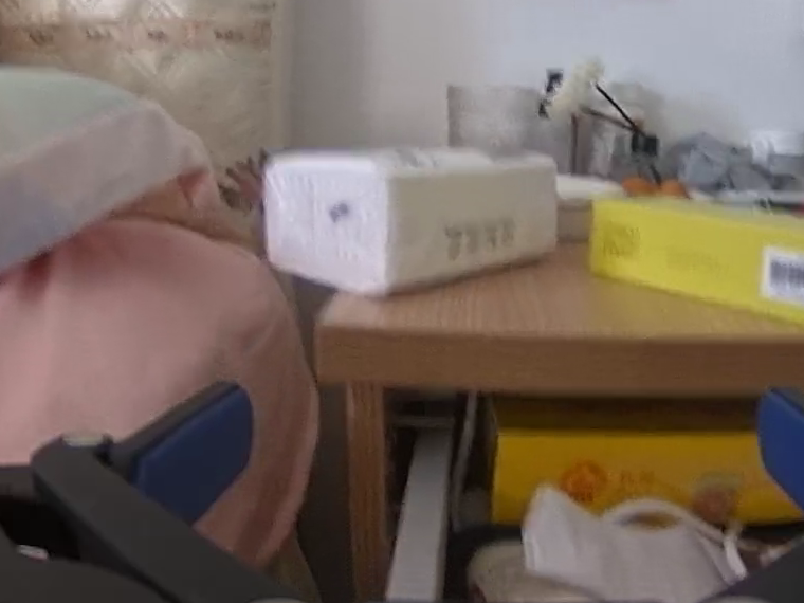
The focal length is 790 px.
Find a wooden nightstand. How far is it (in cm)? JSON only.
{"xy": [625, 330], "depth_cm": 30.7}
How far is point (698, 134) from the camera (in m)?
0.755
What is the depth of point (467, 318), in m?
0.314
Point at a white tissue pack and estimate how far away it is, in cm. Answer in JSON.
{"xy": [404, 219], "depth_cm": 33.4}
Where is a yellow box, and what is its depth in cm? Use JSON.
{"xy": [625, 457], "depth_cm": 33.6}
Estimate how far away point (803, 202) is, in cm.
60.5
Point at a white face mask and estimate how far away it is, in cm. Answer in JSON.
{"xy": [615, 547], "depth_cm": 30.3}
